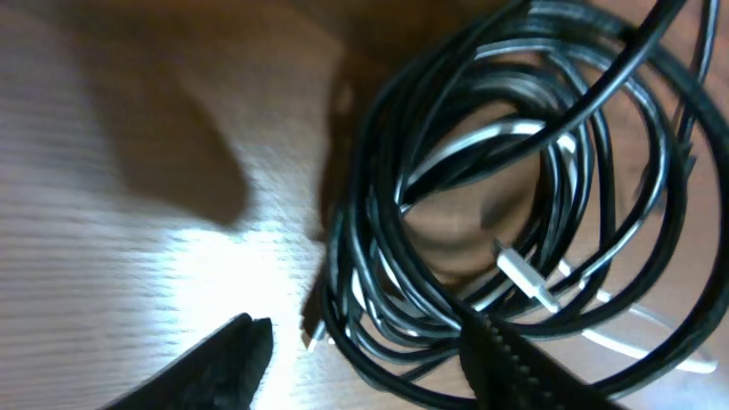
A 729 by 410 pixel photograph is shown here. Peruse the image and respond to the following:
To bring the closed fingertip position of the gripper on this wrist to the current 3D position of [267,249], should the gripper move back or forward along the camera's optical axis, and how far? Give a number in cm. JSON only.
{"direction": "forward", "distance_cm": 2.4}

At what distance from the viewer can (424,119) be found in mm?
102

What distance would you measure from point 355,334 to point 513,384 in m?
0.06

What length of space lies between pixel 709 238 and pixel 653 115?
15.7cm

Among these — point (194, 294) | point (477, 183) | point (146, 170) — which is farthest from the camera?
point (477, 183)

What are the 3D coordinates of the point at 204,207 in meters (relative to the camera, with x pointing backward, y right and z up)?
(-0.105, -0.047, -0.001)

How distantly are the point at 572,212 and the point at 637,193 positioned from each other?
65 mm

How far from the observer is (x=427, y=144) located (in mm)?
111

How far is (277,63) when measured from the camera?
0.313 ft

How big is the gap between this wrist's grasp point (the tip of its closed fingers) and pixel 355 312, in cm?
2.8

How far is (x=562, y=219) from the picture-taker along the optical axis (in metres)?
0.14

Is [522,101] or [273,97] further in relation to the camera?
[522,101]

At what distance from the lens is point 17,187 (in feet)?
0.28

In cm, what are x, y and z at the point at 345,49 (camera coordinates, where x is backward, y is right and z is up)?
(-10.0, -0.6, 4.2)

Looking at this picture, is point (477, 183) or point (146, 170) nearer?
point (146, 170)

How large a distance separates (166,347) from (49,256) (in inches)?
1.79

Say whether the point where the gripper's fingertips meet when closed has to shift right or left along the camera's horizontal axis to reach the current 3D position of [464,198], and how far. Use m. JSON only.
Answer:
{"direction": "right", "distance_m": 0.037}

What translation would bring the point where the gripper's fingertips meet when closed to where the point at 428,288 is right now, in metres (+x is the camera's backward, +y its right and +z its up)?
(-0.013, 0.019, 0.009)

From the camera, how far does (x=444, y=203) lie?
0.14 metres

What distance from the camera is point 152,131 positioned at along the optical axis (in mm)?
92

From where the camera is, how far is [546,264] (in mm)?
145

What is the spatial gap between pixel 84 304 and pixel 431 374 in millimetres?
149

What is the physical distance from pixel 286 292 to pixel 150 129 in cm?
6.7

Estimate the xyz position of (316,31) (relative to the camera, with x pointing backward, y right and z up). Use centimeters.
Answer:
(-9.6, -1.3, 4.5)

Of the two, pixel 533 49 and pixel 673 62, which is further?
pixel 673 62

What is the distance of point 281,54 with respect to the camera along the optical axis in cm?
9.5

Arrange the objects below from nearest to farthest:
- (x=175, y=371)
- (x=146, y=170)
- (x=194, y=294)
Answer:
(x=175, y=371)
(x=146, y=170)
(x=194, y=294)
